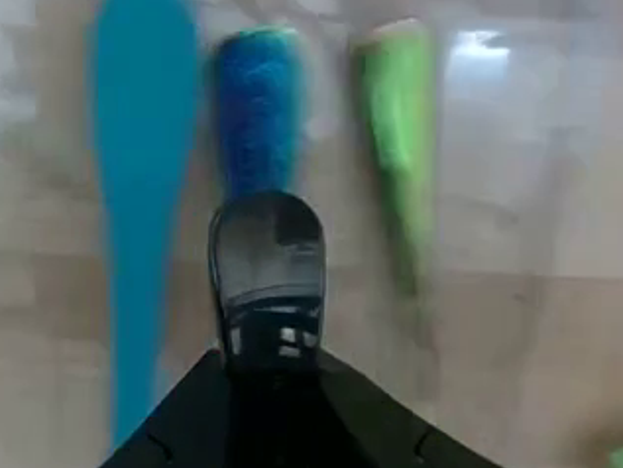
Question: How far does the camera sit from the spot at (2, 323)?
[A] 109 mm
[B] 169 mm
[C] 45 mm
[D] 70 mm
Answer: A

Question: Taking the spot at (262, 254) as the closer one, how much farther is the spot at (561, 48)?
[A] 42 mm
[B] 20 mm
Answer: A

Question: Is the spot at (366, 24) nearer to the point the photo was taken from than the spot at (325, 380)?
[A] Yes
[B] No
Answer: B

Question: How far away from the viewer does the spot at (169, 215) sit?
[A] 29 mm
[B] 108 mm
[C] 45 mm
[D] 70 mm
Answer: B

